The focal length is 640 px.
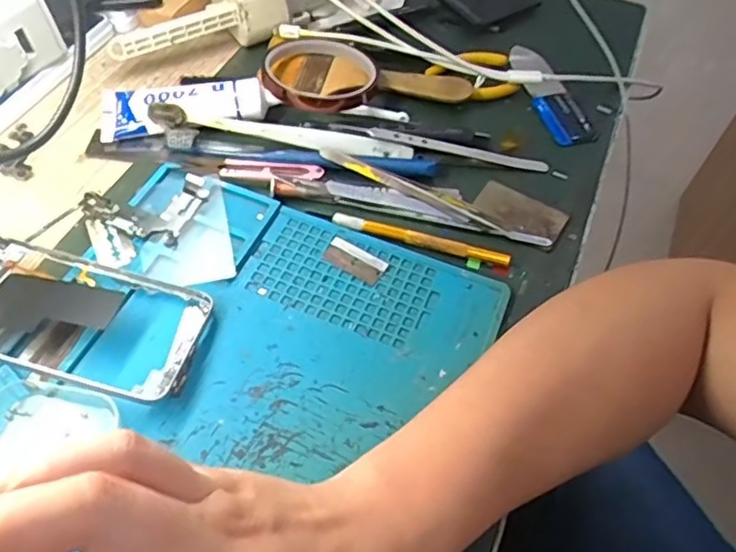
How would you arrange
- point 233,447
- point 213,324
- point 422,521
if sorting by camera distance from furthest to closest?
point 213,324 → point 233,447 → point 422,521

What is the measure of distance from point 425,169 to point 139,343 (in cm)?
22.0

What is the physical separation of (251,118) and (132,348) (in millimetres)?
191

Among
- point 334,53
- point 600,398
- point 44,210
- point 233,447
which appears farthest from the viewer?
point 334,53

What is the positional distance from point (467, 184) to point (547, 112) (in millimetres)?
106

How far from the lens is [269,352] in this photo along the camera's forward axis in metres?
0.361

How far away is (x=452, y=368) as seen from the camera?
1.182ft

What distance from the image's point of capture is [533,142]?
0.469 metres

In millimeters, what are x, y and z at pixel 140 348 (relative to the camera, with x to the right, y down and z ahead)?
(-129, 41, 363)

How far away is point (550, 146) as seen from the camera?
475mm

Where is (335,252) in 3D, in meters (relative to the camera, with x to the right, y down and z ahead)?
(-0.021, -0.015, 0.407)

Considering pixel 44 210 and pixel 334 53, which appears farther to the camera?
pixel 334 53

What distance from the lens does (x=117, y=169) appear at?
446mm

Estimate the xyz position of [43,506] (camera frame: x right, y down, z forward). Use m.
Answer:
(-0.086, 0.061, 0.168)

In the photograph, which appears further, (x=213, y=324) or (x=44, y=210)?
(x=44, y=210)

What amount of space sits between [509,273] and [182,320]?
0.663 feet

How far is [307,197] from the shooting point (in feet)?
1.404

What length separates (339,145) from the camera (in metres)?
0.449

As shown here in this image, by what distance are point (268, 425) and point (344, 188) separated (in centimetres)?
16.9

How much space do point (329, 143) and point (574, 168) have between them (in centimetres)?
17.5

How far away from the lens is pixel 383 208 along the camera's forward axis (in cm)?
42.8

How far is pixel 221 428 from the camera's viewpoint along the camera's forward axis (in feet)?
1.099

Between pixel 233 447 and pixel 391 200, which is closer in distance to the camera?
pixel 233 447
